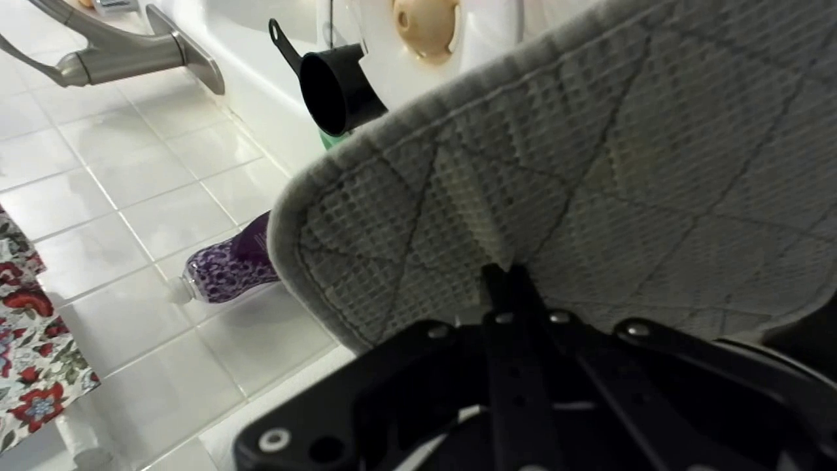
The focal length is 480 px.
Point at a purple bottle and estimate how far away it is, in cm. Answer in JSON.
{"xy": [227, 267], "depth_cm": 51.9}
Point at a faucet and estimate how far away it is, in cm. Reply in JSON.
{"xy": [123, 54], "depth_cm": 69.9}
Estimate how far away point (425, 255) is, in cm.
15.0
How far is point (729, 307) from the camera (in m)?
0.20
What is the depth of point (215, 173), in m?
0.68
